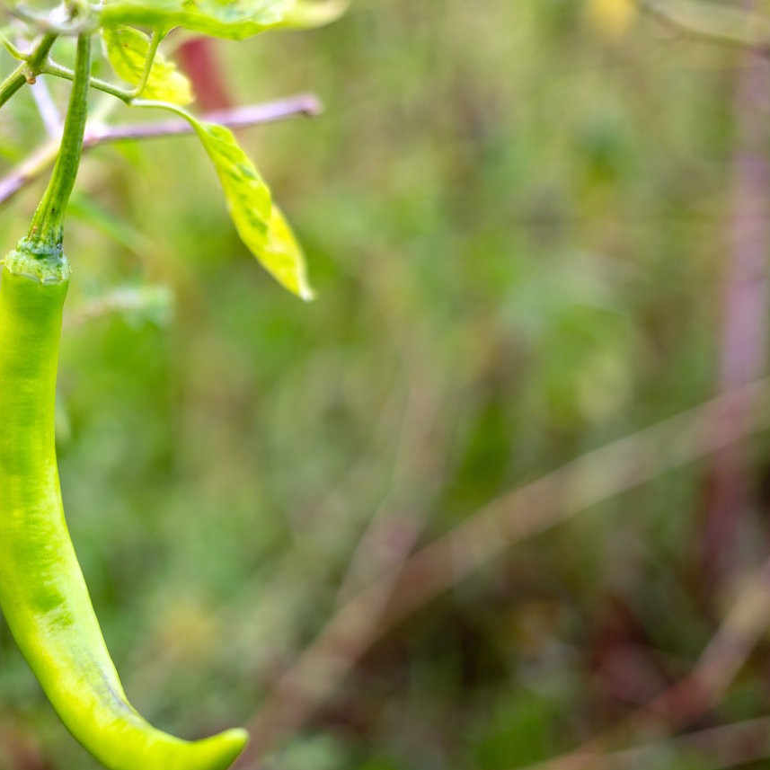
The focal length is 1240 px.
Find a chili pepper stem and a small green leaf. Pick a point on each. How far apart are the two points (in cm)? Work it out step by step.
Chili pepper stem: pixel (64, 167), depth: about 19.2 cm
Small green leaf: pixel (255, 210), depth: about 22.9 cm
Difference across the image: about 3.1 cm
Depth difference = 22.9 - 19.2 = 3.7 cm
Total distance = sqrt(difference across the image^2 + depth difference^2) = sqrt(3.1^2 + 3.7^2) = 4.8 cm
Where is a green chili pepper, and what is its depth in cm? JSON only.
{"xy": [41, 520], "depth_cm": 21.2}
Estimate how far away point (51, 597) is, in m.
0.211
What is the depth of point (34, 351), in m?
0.207
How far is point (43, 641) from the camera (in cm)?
21.0
